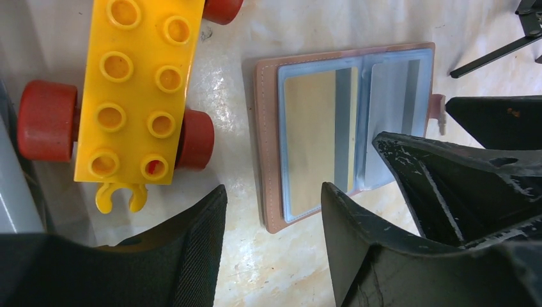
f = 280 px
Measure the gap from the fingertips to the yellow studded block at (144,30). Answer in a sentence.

The fingertips are 4in from the yellow studded block at (144,30).

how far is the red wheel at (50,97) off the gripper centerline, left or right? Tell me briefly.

3in left, approximately.

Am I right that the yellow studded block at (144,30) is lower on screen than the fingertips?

No.

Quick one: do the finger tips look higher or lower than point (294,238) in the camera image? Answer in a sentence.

The finger tips are higher in the camera image.

